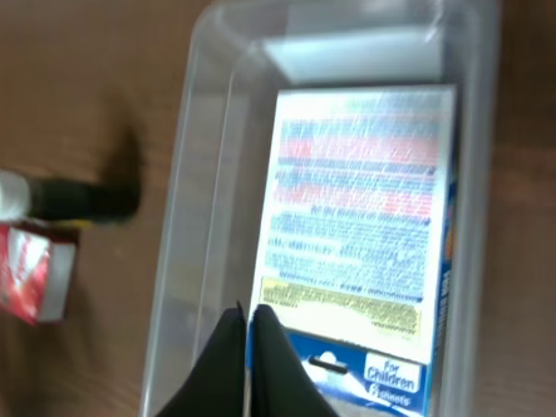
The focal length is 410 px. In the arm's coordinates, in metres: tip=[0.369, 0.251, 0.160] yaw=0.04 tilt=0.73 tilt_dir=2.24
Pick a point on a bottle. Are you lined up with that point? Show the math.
Bottle: at (13, 197)
Going straight down, the gripper lands at: (368, 289)
Gap right in the image ≈ -0.195 m
Gap up in the image ≈ 0.050 m
Image right, in the arm's axes = (cos(yaw), sin(yaw)) = (cos(0.04), sin(0.04)) = (0.999, 0.040)
Image up, in the arm's axes = (-sin(yaw), cos(yaw)) = (-0.040, 0.999)
Move = gap right × image right + gap up × image up = -0.195 × (0.999, 0.040) + 0.050 × (-0.040, 0.999) = (-0.197, 0.042) m
Target = tip + move = (0.369, 0.251) + (-0.197, 0.042) = (0.172, 0.293) m
Distance to move = √((-0.197)² + 0.042²) = 0.201 m
Lined up (within 0.02 m)? 0.201 ≥ 0.02, so no
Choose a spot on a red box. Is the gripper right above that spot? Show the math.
Red box: at (29, 261)
Going straight down, the gripper lands at: (368, 289)
Gap right in the image ≈ -0.276 m
Gap up in the image ≈ 0.007 m
Image right, in the arm's axes = (cos(yaw), sin(yaw)) = (cos(0.04), sin(0.04)) = (0.999, 0.040)
Image up, in the arm's axes = (-sin(yaw), cos(yaw)) = (-0.040, 0.999)
Move = gap right × image right + gap up × image up = -0.276 × (0.999, 0.040) + 0.007 × (-0.040, 0.999) = (-0.276, -0.004) m
Target = tip + move = (0.369, 0.251) + (-0.276, -0.004) = (0.093, 0.247) m
Distance to move = √((-0.276)² + (-0.004)²) = 0.276 m
Lined up (within 0.02 m)? 0.276 ≥ 0.02, so no
